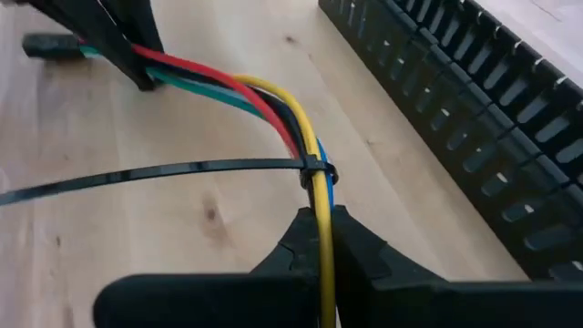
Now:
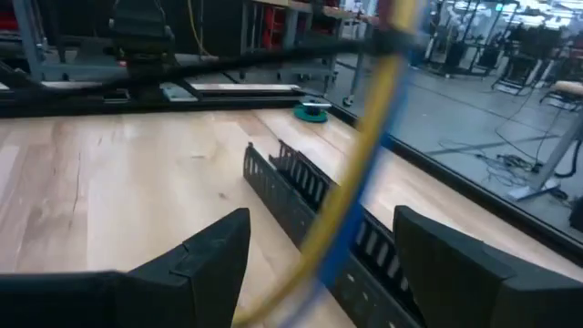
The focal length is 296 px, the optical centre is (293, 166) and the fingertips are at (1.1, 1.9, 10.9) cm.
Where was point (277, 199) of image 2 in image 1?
[381, 45]
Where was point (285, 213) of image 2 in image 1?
[395, 68]
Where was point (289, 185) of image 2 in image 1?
[414, 21]
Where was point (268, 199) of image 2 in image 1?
[363, 45]
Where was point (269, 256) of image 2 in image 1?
[370, 139]
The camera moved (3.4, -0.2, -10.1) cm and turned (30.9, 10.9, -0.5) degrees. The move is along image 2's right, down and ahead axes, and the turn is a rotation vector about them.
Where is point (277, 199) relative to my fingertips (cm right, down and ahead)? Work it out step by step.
Same point in image 1: (381, 45)
Lens distortion: small
Corrected for the turn = (381, 45) rotated by (-30.9, -10.9, 0.5) degrees = (318, 213)
Disparity in x = 318 - 277 = 41 px
Pixels from centre = 318 - 293 = 25 px
Depth = (focal length * move right - pixels from centre * move ahead) / disparity = (296 * 3.4 - 25 * (-10.1)) / 41 = (1006.4 - (-252.5)) / 41 = 1258.9 / 41 = 30.7 cm
Right of the camera = (x - centre x) * depth / focal length = (277 - 293) * 30.7 / 296 = -1.7 cm
Down from the camera = (y - centre y) * depth / focal length = (199 - 166) * 30.7 / 296 = 3.4 cm
Offset = (right, down, depth) - fingertips = (-1.7, 3.4, 30.7) - (1.1, 1.9, 10.9) = (-2.8, 1.5, 19.8) cm
If I closed now, would that point be between the fingertips? no
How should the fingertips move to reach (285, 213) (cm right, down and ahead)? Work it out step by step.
Same point in image 1: (395, 68)
Lens distortion: small
Corrected for the turn = (395, 68) rotated by (-30.9, -10.9, 0.5) degrees = (332, 234)
Disparity in x = 332 - 285 = 47 px
Pixels from centre = 332 - 293 = 39 px
Depth = (focal length * move right - pixels from centre * move ahead) / disparity = (296 * 3.4 - 39 * (-10.1)) / 47 = (1006.4 - (-393.9)) / 47 = 1400.3 / 47 = 29.8 cm
Right of the camera = (x - centre x) * depth / focal length = (285 - 293) * 29.8 / 296 = -0.8 cm
Down from the camera = (y - centre y) * depth / focal length = (213 - 166) * 29.8 / 296 = 4.7 cm
Offset = (right, down, depth) - fingertips = (-0.8, 4.7, 29.8) - (1.1, 1.9, 10.9) = (-1.9, 2.8, 18.9) cm
If I closed now, would that point be between the fingertips? no
